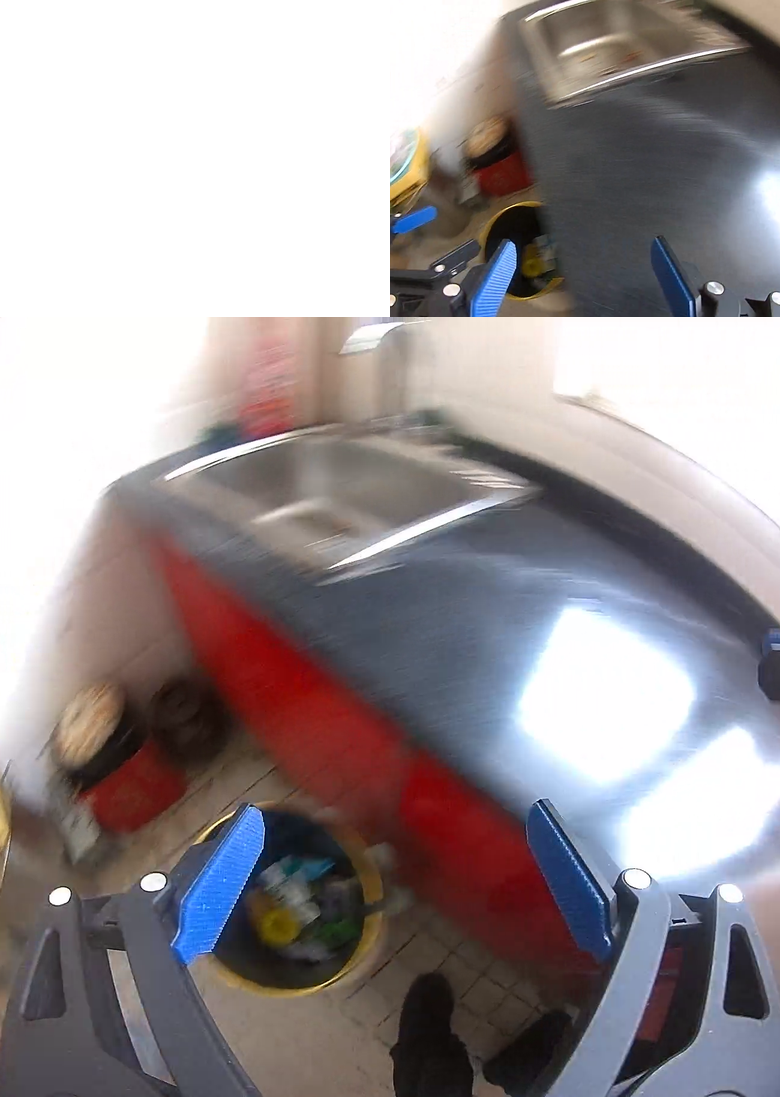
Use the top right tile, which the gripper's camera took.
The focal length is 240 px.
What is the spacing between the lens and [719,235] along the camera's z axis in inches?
7.94

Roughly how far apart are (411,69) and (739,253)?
1186mm

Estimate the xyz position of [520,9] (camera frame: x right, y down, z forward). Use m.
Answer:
(-0.240, -0.577, 0.748)

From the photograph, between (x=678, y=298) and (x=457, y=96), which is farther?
(x=457, y=96)

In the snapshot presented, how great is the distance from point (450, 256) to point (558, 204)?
0.136 metres

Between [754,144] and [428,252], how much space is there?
1568mm

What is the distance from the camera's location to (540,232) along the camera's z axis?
70.0 cm

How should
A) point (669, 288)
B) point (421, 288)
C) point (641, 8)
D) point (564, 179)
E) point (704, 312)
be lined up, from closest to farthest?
point (704, 312) → point (669, 288) → point (421, 288) → point (564, 179) → point (641, 8)

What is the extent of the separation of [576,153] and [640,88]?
5.62 inches

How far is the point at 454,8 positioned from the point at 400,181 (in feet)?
2.446

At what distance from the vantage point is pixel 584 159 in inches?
11.44

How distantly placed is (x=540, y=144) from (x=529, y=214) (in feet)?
1.154

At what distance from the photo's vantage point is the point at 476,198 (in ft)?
3.630

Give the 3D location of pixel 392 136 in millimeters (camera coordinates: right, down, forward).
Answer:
(-842, -126, 777)

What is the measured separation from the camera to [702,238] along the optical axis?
8.08 inches

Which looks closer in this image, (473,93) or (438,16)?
(438,16)

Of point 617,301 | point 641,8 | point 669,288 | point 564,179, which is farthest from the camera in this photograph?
point 641,8

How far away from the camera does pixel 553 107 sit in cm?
36.0

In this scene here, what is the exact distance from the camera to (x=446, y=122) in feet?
3.419

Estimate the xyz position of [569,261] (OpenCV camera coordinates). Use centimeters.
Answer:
(-1.6, 10.5, 22.4)

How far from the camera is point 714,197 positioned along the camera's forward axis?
0.739 ft

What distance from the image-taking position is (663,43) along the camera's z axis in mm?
530

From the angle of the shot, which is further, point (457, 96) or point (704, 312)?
point (457, 96)
